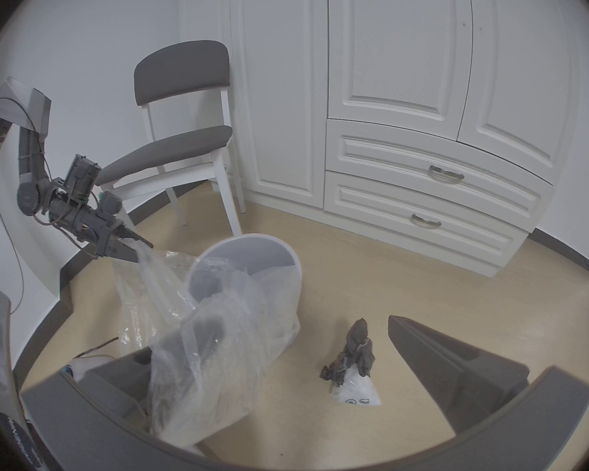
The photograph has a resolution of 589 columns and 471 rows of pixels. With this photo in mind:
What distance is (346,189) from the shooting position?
63.9 cm

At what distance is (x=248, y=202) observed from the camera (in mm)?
987

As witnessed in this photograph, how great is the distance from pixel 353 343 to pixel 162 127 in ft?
4.495

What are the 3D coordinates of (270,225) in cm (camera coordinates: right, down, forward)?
(-11.0, -4.5, 82.3)

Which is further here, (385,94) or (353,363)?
(385,94)

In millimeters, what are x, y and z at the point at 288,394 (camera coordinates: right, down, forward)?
(-19, 370, 336)

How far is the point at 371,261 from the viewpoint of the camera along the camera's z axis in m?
0.628

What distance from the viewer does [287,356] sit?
408mm

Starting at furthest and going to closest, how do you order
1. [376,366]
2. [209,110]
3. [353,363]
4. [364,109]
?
[209,110]
[364,109]
[376,366]
[353,363]

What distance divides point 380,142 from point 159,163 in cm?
59.6

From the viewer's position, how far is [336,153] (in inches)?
22.41

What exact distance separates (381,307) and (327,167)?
0.507m

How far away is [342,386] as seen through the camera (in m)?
0.298

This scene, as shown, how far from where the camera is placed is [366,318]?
0.467m

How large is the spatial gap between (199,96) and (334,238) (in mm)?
961

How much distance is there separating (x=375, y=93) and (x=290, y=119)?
30.1 centimetres

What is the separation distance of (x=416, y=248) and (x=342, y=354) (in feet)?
1.736

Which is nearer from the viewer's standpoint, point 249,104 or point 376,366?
point 376,366

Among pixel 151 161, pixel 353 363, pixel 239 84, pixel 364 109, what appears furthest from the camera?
pixel 239 84

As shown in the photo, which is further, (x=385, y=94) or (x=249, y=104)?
(x=249, y=104)

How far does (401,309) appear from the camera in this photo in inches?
18.62

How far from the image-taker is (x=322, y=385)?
1.137 ft

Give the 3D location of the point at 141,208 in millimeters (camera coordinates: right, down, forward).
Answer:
(-947, -164, 903)
